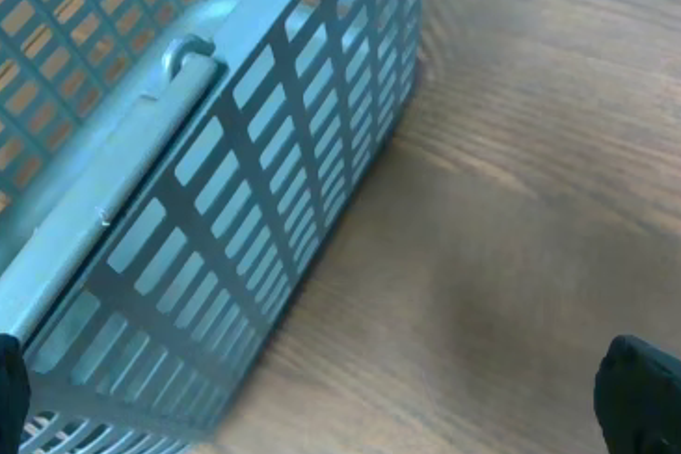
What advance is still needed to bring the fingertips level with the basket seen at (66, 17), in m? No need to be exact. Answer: I'd say 0.38 metres.
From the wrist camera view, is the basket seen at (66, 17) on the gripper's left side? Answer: Yep.
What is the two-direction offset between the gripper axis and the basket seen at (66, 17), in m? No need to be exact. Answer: Go 0.18 metres left and 0.03 metres down.
